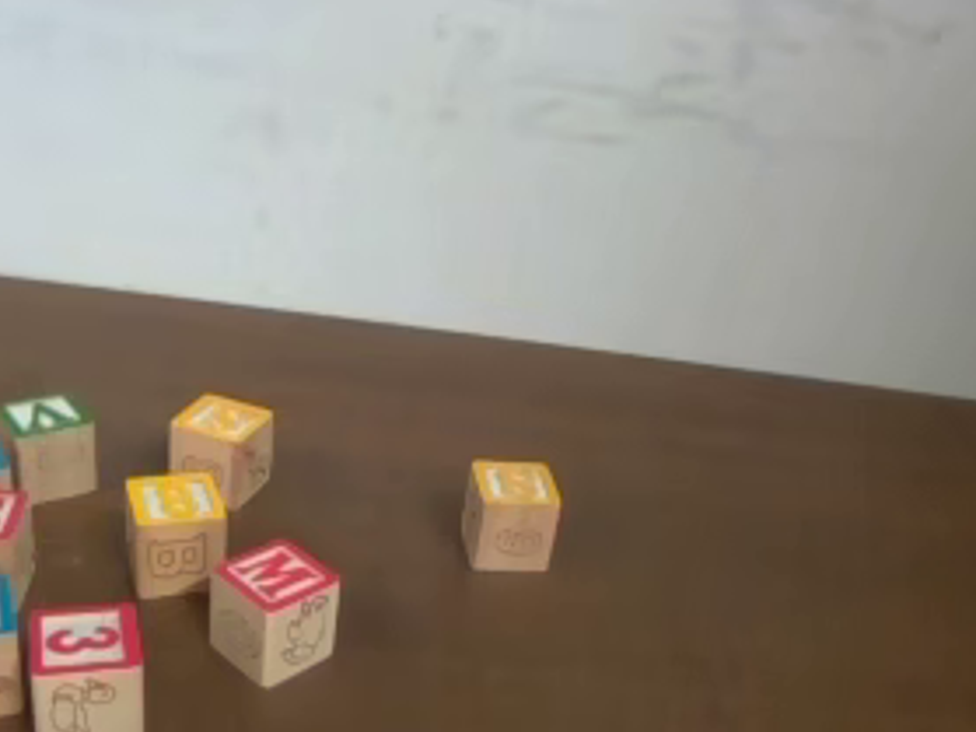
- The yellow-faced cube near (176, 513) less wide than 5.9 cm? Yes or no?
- Yes
